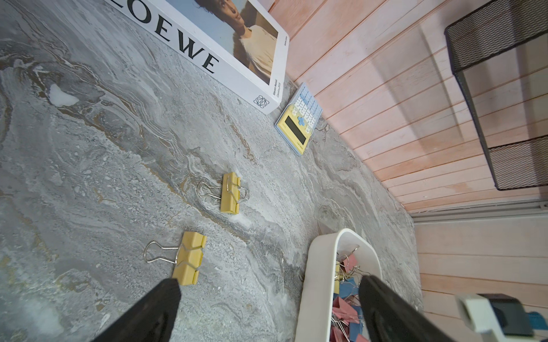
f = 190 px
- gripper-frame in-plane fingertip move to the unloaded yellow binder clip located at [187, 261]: 8.5 cm left; 7.7 cm down
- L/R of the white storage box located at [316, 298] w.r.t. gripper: right
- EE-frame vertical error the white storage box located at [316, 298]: 18.5 cm down
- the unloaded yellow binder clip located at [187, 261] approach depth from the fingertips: 7.8 cm
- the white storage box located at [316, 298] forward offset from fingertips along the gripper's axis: 10.9 cm
